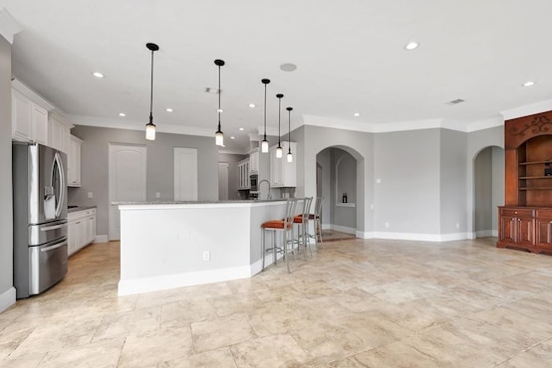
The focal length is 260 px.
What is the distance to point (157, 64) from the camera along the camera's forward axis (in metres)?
3.83

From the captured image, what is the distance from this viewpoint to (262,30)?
9.84 ft

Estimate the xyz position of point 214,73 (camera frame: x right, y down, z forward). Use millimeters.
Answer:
(-917, -1674, 4074)

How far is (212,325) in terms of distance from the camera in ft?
7.77

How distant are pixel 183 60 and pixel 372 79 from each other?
9.33ft

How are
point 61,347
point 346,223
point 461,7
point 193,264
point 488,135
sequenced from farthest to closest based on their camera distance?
point 346,223
point 488,135
point 193,264
point 461,7
point 61,347

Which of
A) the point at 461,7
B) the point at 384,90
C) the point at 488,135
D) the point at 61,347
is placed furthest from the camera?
the point at 488,135

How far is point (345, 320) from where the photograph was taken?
93.7 inches

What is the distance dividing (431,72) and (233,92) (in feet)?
10.6

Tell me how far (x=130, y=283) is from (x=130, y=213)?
2.80 feet

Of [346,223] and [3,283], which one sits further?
[346,223]

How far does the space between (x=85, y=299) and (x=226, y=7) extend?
352 cm

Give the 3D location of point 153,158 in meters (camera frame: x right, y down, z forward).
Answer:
(-3.20, -0.65, 7.09)

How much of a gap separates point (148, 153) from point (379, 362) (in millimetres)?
6953

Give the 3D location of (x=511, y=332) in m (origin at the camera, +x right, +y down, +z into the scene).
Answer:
(2.01, 1.27, 2.11)

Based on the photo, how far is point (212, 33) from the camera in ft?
10.1

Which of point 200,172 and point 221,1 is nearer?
point 221,1

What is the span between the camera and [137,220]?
3229mm

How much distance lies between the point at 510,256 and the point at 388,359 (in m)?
4.69

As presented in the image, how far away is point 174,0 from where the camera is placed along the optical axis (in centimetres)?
257

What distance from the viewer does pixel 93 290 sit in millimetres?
3333

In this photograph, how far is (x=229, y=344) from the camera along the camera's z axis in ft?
6.73

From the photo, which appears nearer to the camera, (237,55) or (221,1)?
(221,1)
